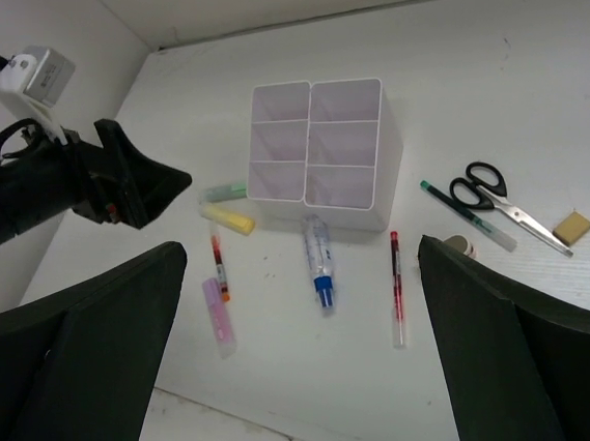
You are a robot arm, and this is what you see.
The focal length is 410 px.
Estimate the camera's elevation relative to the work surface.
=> 491 mm
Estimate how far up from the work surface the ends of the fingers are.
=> 365 mm
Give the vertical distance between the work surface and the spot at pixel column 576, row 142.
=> 0 mm
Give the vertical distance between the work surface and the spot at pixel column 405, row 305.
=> 0 mm
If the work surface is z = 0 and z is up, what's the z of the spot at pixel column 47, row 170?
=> 323 mm
